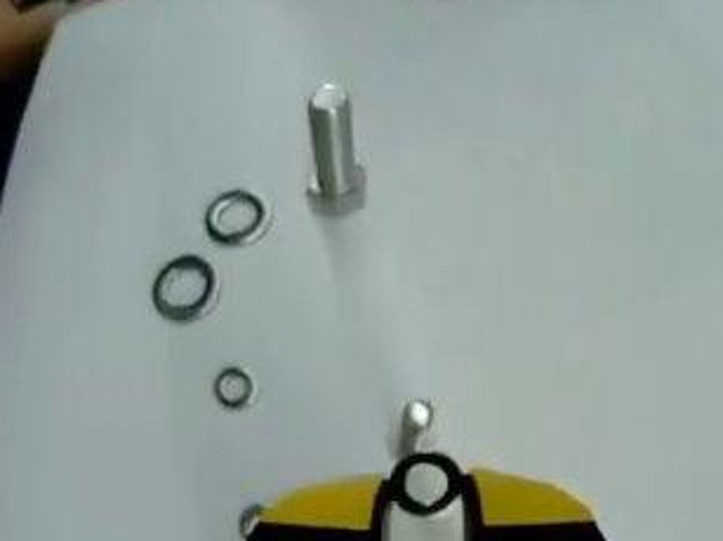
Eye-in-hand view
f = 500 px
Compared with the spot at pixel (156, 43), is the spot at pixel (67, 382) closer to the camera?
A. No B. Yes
B. Yes
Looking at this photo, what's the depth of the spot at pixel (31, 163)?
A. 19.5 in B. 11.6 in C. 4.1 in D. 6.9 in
B. 11.6 in
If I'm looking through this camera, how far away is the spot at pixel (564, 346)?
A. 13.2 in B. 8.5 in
B. 8.5 in
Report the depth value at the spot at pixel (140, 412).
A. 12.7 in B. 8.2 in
B. 8.2 in
